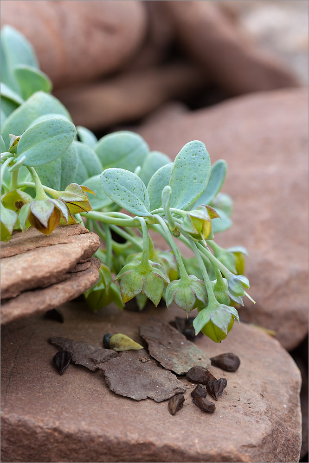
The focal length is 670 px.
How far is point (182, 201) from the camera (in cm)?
12.2
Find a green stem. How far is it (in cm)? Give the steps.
Pixel: (203, 272)
Edge pixels: (188, 236), (215, 303)
Apparent size = √((215 − 188)² + (303 − 236)²) = 72 px
Physical size ≈ 1.3 cm
Depth = focal length × physical size / apparent size = 670 × 1.3 / 72 = 12.1 cm
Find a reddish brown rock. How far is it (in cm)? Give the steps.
Pixel: (171, 347)
Edge pixels: (141, 324), (206, 366)
Apparent size = √((206 − 141)² + (366 − 324)²) = 77 px
Physical size ≈ 1.5 cm
Depth = focal length × physical size / apparent size = 670 × 1.5 / 77 = 13.1 cm
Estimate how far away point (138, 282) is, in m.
0.119
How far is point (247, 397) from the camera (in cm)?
12.5
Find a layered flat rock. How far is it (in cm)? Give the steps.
Pixel: (140, 377)
Edge pixels: (101, 366), (184, 391)
Apparent size = √((184 − 101)² + (391 − 366)²) = 87 px
Physical size ≈ 1.6 cm
Depth = focal length × physical size / apparent size = 670 × 1.6 / 87 = 12.3 cm
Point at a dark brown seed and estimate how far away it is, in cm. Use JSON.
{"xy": [226, 361], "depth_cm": 13.3}
